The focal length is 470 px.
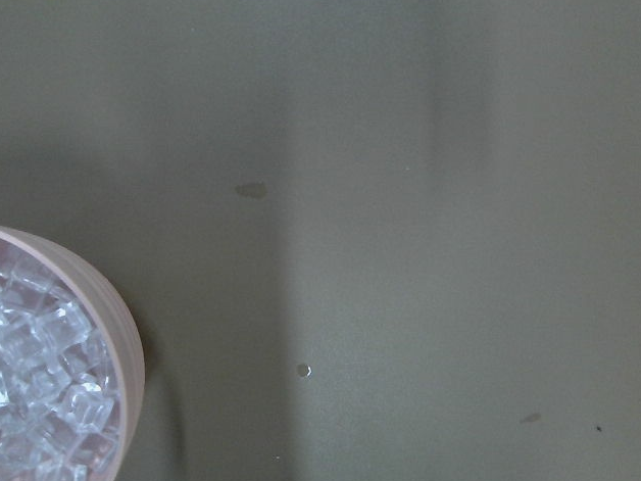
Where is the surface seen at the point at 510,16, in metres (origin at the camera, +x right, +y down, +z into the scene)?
(0.128, -0.151, 0.317)

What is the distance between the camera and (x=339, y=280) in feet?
1.116

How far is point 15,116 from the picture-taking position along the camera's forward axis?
1.113ft

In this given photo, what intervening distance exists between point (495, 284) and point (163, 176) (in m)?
0.249

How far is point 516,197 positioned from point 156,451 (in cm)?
32.6

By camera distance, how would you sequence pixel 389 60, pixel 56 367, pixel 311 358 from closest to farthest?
pixel 56 367
pixel 389 60
pixel 311 358

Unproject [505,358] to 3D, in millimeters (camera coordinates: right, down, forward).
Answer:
(134, 85, 340)

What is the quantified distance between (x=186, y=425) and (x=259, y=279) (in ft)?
0.413

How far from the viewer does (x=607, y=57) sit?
31.6cm

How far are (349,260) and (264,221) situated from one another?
67mm

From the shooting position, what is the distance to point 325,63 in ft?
1.069

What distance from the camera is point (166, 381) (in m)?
0.354

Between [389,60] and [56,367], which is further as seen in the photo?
[389,60]

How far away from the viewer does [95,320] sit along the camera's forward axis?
25.1 cm

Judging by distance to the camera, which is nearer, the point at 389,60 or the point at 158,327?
the point at 389,60

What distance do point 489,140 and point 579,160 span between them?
0.063 metres

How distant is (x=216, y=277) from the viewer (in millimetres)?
344

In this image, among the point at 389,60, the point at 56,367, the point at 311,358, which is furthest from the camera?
the point at 311,358

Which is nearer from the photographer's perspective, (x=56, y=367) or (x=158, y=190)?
(x=56, y=367)

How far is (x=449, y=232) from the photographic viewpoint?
33.3 centimetres

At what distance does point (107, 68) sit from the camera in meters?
0.333

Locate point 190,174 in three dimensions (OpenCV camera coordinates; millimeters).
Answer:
(-93, -47, 337)

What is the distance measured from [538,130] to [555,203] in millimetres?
52
